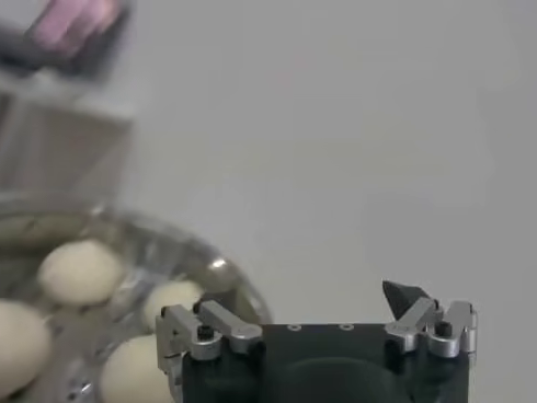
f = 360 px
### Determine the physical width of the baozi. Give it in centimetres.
Approx. 7.4 cm

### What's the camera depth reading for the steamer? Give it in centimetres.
Approx. 44.4 cm

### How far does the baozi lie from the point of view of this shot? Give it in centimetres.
Approx. 36.9 cm

